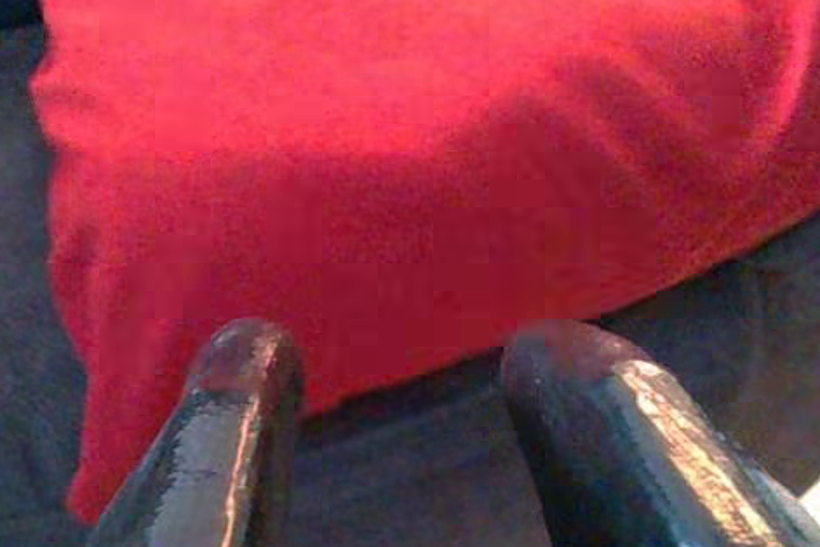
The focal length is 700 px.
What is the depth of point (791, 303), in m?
0.322
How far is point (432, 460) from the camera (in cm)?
30.6
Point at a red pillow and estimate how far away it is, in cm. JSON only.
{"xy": [401, 145], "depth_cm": 21.2}
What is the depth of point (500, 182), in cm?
21.5
